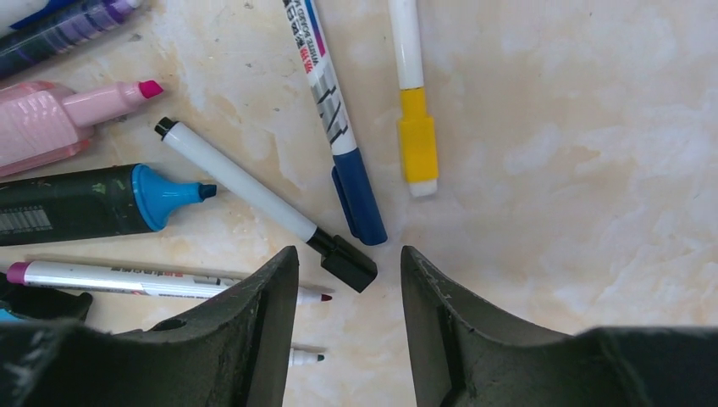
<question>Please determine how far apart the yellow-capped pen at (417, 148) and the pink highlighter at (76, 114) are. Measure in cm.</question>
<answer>12.1cm.</answer>
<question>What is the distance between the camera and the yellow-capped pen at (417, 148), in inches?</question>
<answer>5.5in.</answer>
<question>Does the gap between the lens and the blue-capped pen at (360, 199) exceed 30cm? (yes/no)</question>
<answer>No.</answer>
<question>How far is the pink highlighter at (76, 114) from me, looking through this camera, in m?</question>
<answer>0.125m.</answer>
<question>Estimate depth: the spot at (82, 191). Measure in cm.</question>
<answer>13.2cm.</answer>
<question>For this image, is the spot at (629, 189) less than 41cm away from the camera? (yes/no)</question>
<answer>Yes.</answer>
